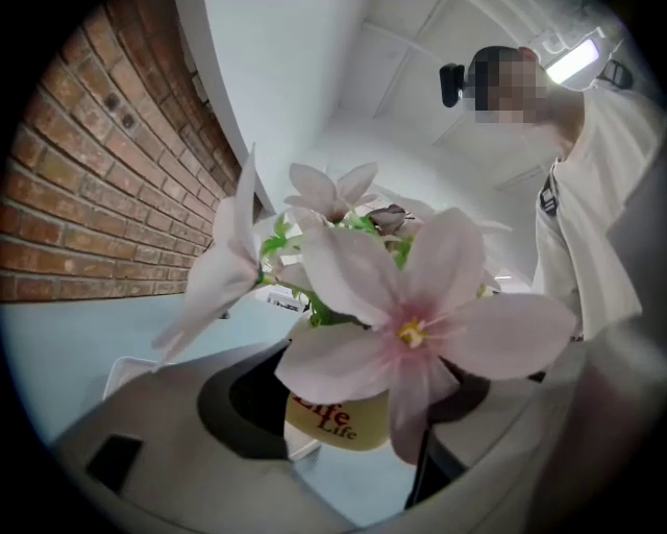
Q: Check whether the distance from the camera to the spot at [296, 156] is below 500 millimeters.
A: Nope.
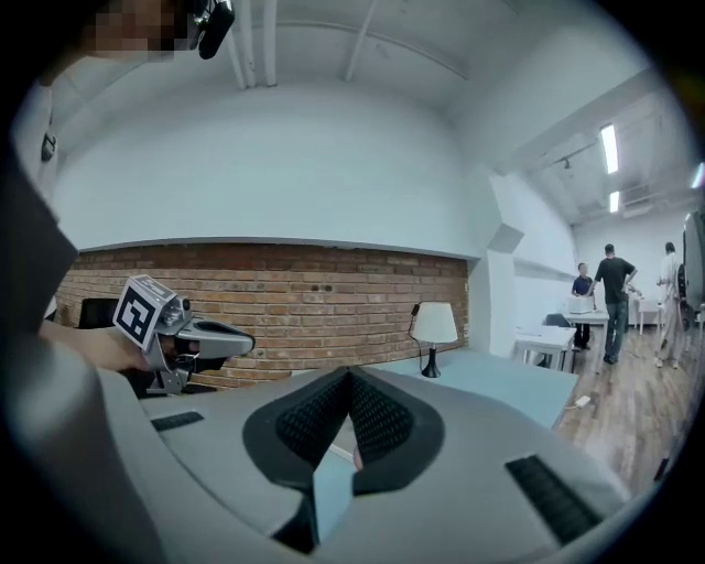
Q: Check whether the distance from the camera to the spot at [382, 303] is below 390 millimeters.
A: Nope.
